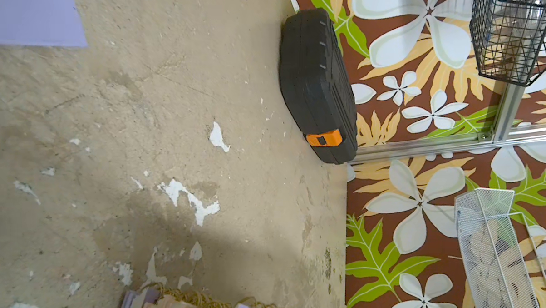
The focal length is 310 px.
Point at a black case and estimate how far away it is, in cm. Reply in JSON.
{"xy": [314, 80], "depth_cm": 39.5}
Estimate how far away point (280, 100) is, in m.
0.42
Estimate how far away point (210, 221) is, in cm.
25.5
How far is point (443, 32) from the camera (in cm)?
56.5
